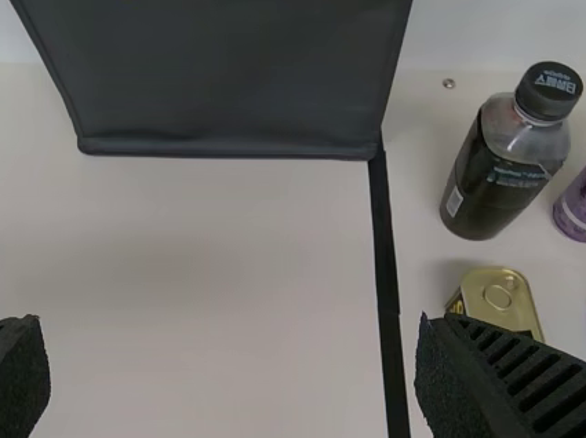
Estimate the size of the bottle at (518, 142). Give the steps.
True size ≈ 16.1 cm
Opposite edges: (473, 239), (556, 62)
Size in the image = √((556 - 473)² + (239 - 62)²) = 195 px
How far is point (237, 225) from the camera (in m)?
0.508
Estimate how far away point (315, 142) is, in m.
0.525
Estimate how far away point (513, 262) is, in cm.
49.6
